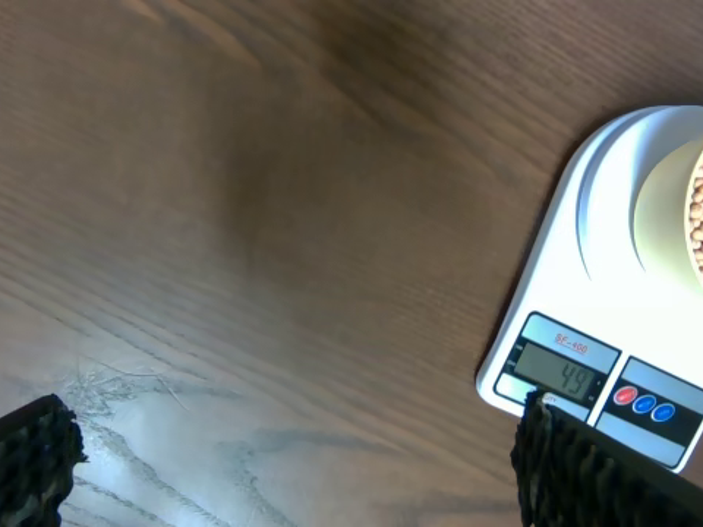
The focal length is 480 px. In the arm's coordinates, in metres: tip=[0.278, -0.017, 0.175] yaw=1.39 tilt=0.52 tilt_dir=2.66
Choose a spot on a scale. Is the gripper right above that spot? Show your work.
Scale: at (611, 341)
Going straight down, the gripper lands at: (244, 335)
Gap right in the picture ≈ 0.220 m
Gap up in the picture ≈ -0.003 m
Picture right, in the arm's axes = (cos(yaw), sin(yaw)) = (cos(1.39), sin(1.39)) = (0.180, 0.984)
Picture up, in the arm's axes = (-sin(yaw), cos(yaw)) = (-0.984, 0.180)
Move = gap right × picture right + gap up × picture up = 0.220 × (0.180, 0.984) + (-0.003) × (-0.984, 0.180) = (0.043, 0.216) m
New position = tip + move = (0.278, -0.017) + (0.043, 0.216) = (0.321, 0.199) m
Distance to move = √(0.043² + 0.216²) = 0.220 m
Lined up (within 0.02 m)? 0.220 ≥ 0.02, so no
